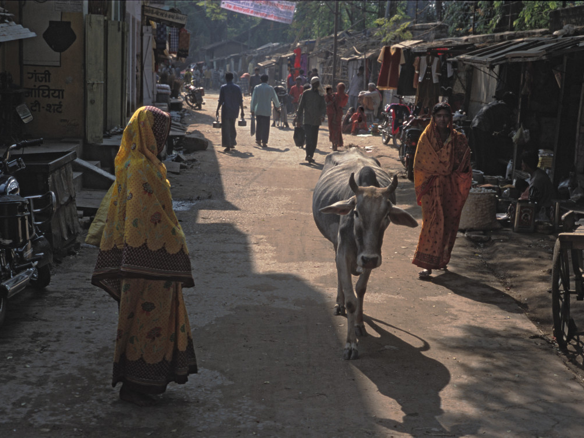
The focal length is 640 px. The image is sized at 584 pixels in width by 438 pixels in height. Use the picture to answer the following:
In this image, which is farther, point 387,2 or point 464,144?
point 387,2

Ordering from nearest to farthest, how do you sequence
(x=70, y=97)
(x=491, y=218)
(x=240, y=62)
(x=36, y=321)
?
(x=36, y=321)
(x=491, y=218)
(x=70, y=97)
(x=240, y=62)

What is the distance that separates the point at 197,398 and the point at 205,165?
10680 millimetres

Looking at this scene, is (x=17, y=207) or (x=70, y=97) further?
(x=70, y=97)

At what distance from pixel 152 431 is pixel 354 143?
54.9 feet

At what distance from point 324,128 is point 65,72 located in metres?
14.6

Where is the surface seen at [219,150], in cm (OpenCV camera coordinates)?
(-193, -183, 1700)

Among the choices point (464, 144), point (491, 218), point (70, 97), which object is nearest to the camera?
point (464, 144)

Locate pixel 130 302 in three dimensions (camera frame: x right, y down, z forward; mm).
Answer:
(-951, 492, 3756)

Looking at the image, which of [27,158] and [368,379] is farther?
[27,158]

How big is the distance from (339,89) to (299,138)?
1814 mm

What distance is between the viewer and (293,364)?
4.64m

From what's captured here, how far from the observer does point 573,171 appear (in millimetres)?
10093

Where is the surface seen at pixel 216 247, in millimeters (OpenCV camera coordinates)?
(-942, 350, 7967)

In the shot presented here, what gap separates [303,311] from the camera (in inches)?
230

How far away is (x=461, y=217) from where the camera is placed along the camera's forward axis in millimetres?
9300

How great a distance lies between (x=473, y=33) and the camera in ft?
61.1

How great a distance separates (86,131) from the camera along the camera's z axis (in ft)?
35.4

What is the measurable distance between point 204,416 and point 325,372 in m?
1.09

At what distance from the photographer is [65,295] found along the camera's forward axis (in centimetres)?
593

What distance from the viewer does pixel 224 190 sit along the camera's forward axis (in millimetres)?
11752

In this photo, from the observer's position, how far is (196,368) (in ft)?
13.0

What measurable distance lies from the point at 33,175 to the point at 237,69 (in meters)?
53.1
